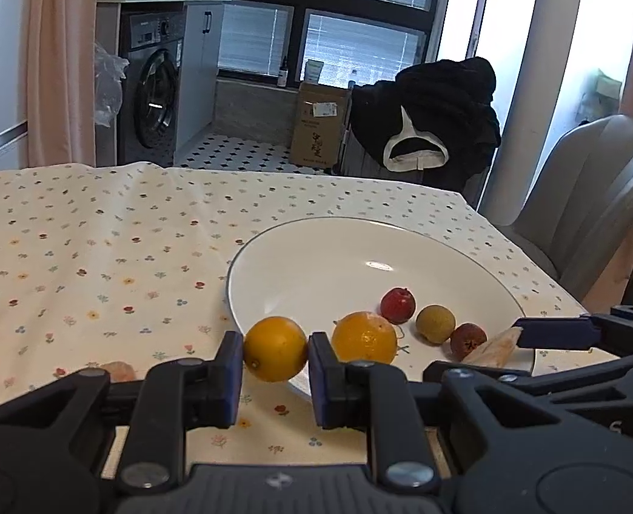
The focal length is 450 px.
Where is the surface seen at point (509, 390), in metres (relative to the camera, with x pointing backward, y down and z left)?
(-0.090, 0.029, -0.042)

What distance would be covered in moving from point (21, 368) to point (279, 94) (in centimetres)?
259.7

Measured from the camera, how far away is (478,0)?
5.303 ft

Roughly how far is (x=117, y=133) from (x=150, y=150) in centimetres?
32.5

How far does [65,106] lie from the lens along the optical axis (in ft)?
3.314

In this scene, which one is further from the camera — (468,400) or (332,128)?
(332,128)

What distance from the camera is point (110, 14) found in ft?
4.059

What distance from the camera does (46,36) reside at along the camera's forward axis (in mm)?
889

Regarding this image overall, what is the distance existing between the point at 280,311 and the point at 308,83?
2415 millimetres

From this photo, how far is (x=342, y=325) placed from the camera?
0.263 meters

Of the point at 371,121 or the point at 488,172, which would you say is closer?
the point at 371,121

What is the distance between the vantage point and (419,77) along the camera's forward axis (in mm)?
1178

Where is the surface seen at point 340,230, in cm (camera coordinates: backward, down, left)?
(-35.8, -2.1, -1.9)

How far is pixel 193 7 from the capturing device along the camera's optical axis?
1.892 metres

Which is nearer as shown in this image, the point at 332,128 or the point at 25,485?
the point at 25,485

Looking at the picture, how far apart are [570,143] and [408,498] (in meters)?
1.286

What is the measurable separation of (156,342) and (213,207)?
7.50 inches

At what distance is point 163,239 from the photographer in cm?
36.1

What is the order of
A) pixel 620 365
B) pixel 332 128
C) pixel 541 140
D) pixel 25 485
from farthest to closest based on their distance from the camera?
pixel 332 128 → pixel 541 140 → pixel 620 365 → pixel 25 485

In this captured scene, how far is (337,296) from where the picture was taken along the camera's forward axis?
327 millimetres

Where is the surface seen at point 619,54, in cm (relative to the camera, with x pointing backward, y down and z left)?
(-102.3, -58.3, -92.6)

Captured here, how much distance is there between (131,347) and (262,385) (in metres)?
0.081

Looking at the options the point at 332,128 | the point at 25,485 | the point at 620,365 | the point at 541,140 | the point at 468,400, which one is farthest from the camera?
the point at 332,128
